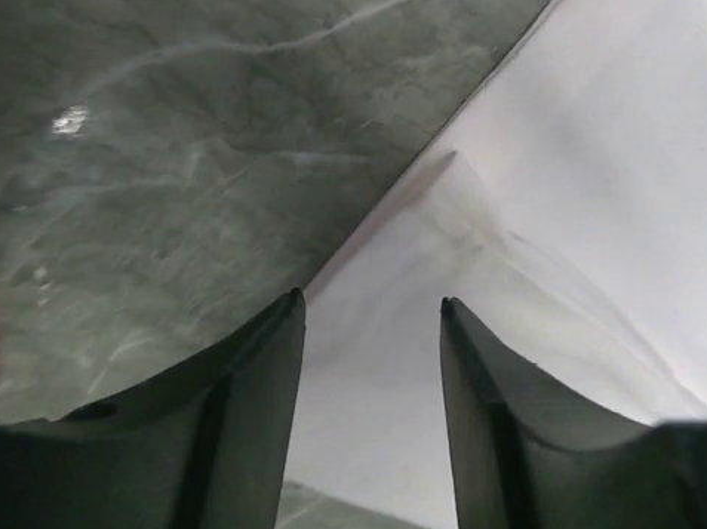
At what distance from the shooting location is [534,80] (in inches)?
6.43

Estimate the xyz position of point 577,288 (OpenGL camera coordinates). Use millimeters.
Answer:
(81, -9, -205)

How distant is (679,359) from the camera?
0.237 metres

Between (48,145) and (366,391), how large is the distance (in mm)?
124

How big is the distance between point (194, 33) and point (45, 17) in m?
0.032

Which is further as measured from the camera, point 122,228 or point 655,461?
point 122,228

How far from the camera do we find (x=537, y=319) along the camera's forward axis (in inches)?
8.19

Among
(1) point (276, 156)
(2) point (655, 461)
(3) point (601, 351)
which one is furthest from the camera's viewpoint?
(3) point (601, 351)

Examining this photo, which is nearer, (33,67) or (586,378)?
(33,67)

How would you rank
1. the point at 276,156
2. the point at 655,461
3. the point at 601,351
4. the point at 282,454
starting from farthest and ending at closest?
the point at 601,351, the point at 276,156, the point at 282,454, the point at 655,461

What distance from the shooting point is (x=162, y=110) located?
0.478 ft

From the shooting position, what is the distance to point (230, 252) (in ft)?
0.553

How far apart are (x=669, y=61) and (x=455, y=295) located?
100 millimetres

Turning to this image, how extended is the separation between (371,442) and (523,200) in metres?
0.105

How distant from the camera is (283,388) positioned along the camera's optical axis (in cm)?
13.0

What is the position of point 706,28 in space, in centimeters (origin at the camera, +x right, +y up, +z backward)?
(10.9, 7.3, -16.7)

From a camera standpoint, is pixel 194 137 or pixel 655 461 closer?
pixel 655 461

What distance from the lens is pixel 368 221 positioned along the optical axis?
173 mm

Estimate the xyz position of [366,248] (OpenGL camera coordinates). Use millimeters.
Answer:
(4, 5, -178)

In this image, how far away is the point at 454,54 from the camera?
155 mm

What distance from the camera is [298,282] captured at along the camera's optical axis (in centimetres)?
17.8

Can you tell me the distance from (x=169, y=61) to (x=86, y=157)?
32 millimetres

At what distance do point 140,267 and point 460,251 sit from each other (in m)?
0.096
